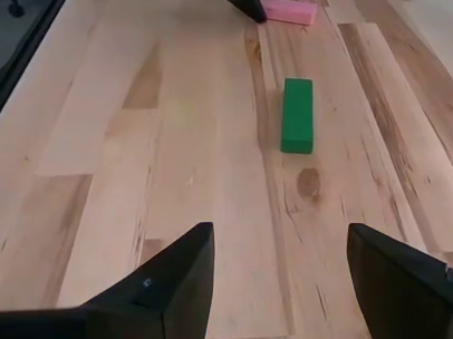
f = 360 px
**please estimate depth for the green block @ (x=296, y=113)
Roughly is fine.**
11 in

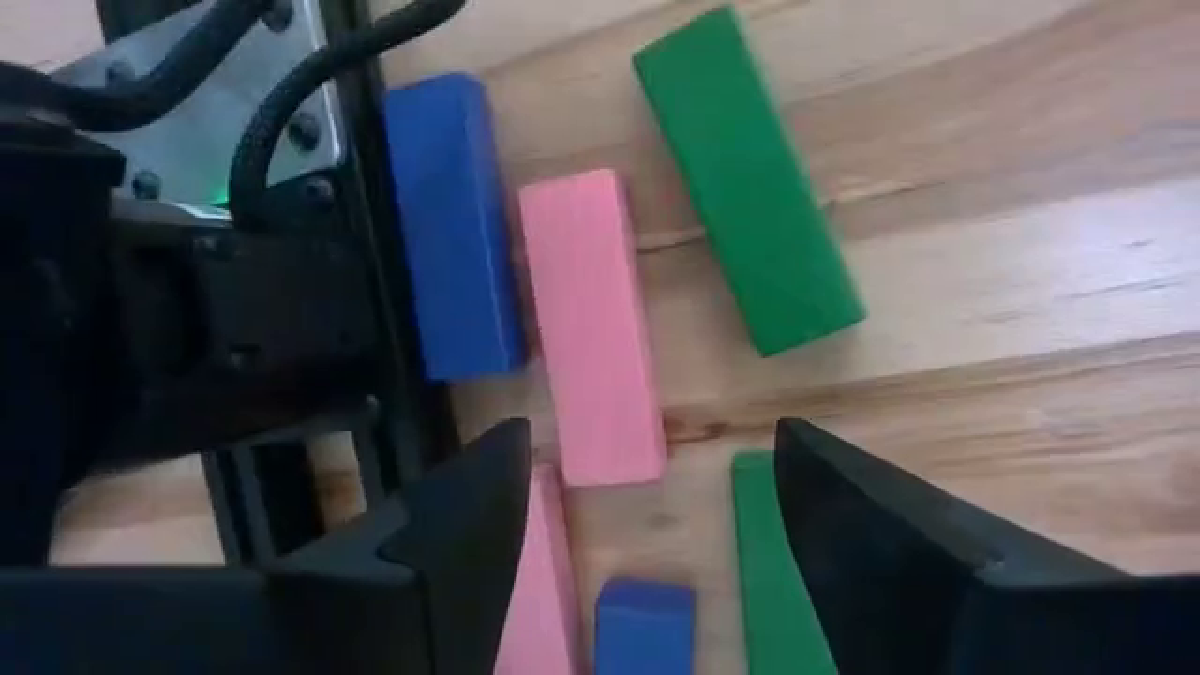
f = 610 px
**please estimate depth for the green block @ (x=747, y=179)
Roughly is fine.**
6 in

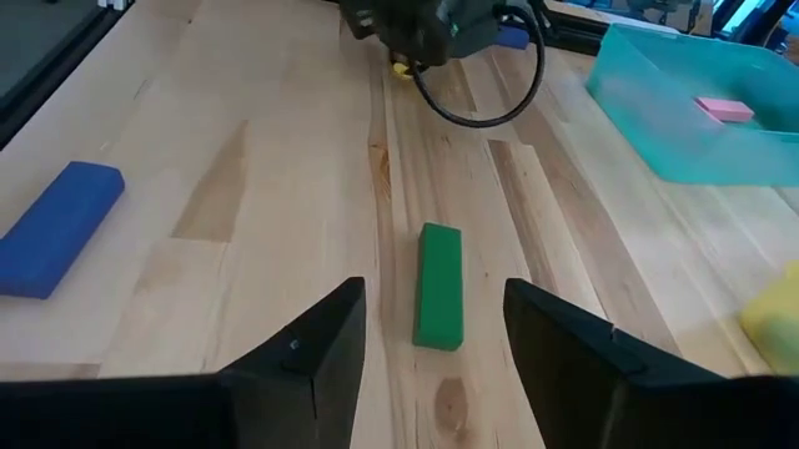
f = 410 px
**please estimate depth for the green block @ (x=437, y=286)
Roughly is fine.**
9 in

